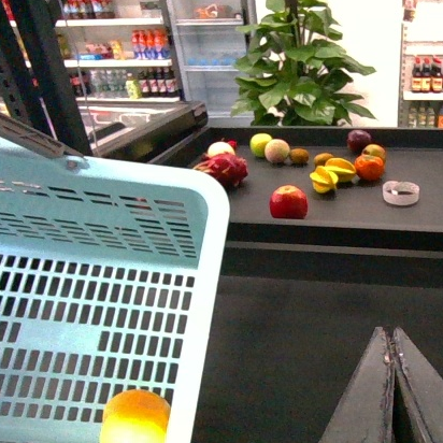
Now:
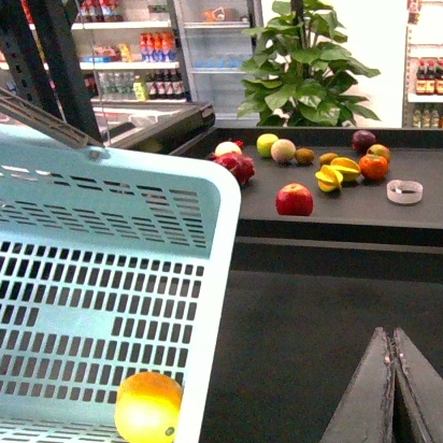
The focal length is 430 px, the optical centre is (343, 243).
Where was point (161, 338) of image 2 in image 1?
[150, 352]
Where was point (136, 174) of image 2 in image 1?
[118, 185]
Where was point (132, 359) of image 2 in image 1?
[120, 375]
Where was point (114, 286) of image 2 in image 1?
[100, 299]
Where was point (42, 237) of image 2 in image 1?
[24, 248]
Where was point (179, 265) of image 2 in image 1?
[168, 275]
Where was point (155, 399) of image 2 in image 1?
[141, 421]
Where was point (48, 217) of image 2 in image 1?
[29, 228]
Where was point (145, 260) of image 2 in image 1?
[133, 271]
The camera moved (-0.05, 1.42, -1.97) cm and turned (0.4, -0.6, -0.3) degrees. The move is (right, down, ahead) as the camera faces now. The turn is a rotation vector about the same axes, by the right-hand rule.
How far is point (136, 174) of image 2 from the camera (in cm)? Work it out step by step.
Same point in image 1: (118, 185)
Lens distortion: small
Without the rotation = (118, 185) rotated by (-0.4, 0.6, 0.3) degrees = (124, 187)
Disparity in y = 187 - 174 = 13 px
Pixels from centre = 187 - 243 = -56 px
Depth = (focal length * move down - pixels from centre * move ahead) / disparity = (430 * 1.42 - (-56) * (-1.97)) / 13 = (610.6 - 110.32) / 13 = 500.28 / 13 = 38.5 cm
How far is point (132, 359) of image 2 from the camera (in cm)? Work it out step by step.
Same point in image 1: (120, 375)
Lens distortion: small
Without the rotation = (120, 375) rotated by (-0.4, 0.6, 0.3) degrees = (125, 376)
Disparity in y = 376 - 359 = 17 px
Pixels from centre = 376 - 243 = 133 px
Depth = (focal length * move down - pixels from centre * move ahead) / disparity = (430 * 1.42 - 133 * (-1.97)) / 17 = (610.6 - (-262.01)) / 17 = 872.61 / 17 = 51.3 cm
